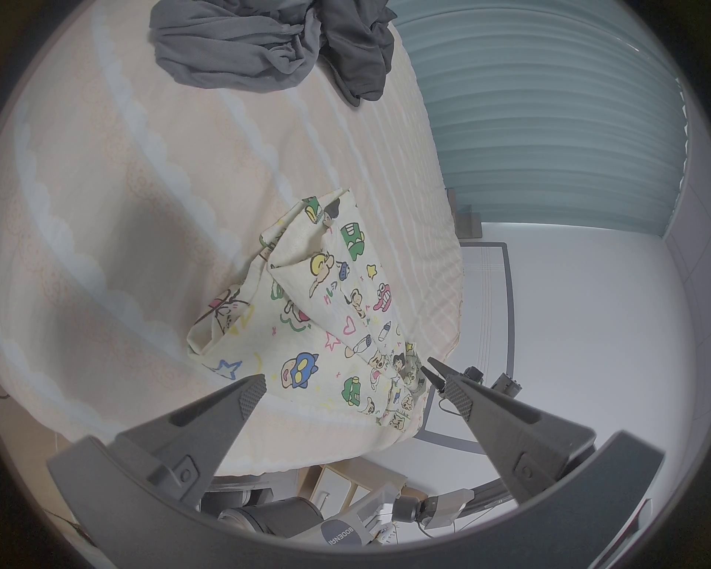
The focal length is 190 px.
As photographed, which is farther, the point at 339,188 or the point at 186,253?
the point at 339,188

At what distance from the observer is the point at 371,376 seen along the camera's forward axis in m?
0.313

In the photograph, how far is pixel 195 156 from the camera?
3.62 inches

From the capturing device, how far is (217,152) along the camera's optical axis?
105 mm

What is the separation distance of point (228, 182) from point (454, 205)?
1.789 m

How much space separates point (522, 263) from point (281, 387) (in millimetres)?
1700

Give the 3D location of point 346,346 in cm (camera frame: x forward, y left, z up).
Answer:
(23.4, 1.1, -7.7)

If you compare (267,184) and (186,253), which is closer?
(186,253)

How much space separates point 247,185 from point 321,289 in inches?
4.22

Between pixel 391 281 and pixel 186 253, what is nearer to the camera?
pixel 186 253

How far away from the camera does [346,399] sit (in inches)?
9.59

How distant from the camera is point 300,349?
0.555ft

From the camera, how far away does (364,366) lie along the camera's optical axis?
11.27 inches

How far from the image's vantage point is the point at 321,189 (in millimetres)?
201

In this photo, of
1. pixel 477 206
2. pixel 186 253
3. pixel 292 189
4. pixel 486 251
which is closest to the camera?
pixel 186 253

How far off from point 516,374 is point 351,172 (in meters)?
1.259

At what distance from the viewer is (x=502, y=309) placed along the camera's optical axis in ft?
3.474

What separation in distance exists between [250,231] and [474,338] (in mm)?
1272

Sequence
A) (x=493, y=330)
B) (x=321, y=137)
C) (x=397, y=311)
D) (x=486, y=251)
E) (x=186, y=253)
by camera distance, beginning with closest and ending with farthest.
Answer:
(x=186, y=253) → (x=321, y=137) → (x=397, y=311) → (x=493, y=330) → (x=486, y=251)

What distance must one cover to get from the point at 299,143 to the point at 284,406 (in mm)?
269

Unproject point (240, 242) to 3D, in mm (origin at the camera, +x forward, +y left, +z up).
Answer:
(131, 86, 31)

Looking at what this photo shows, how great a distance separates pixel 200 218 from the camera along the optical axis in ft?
0.341

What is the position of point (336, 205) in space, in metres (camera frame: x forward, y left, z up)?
(0.213, 0.021, 0.091)
